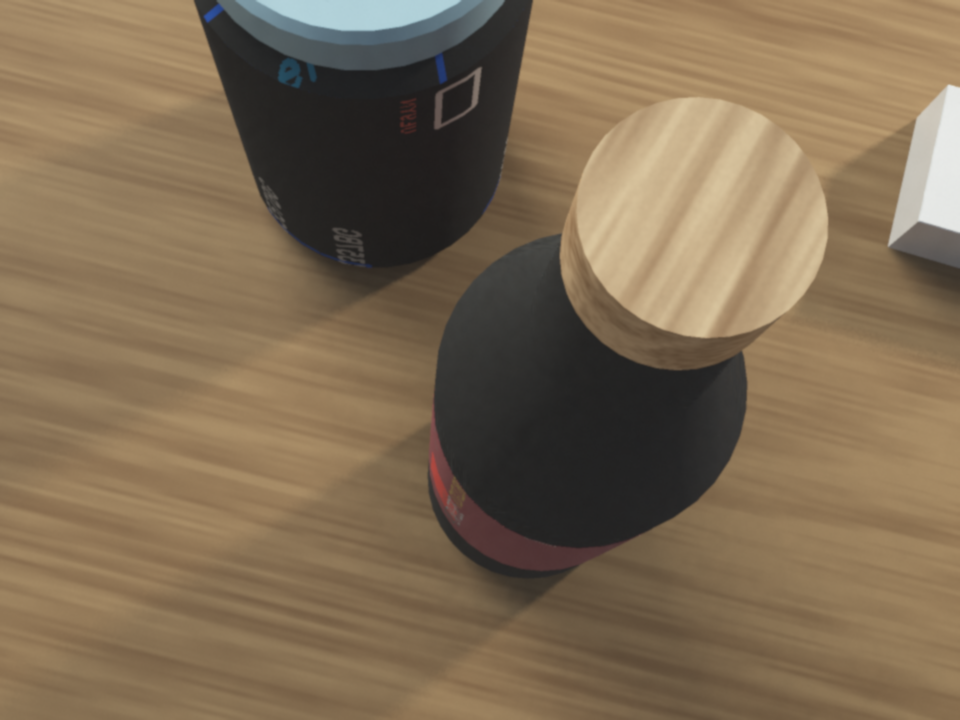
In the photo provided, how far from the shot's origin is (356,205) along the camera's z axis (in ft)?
1.06

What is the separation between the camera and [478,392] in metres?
0.22

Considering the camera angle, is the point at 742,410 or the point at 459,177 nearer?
the point at 742,410

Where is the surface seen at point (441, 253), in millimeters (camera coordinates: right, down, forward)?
(-12, -33, 386)

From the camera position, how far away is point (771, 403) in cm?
38.0

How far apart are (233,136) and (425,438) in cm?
11.4

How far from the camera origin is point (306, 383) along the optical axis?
1.227ft

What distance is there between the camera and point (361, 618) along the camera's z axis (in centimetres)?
35.9

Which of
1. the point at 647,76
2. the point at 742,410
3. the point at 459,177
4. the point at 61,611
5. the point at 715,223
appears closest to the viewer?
the point at 715,223

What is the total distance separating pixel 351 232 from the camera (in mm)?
347

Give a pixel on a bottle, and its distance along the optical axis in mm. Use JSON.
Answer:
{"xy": [621, 340], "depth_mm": 154}

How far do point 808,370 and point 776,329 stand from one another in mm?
16

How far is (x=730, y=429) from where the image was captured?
8.85 inches

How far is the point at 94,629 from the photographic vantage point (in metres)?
0.35

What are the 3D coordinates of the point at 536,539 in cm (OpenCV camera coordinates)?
(1.1, 3.6, 25.0)

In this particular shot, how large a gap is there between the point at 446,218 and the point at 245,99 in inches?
3.21

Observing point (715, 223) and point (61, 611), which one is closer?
point (715, 223)
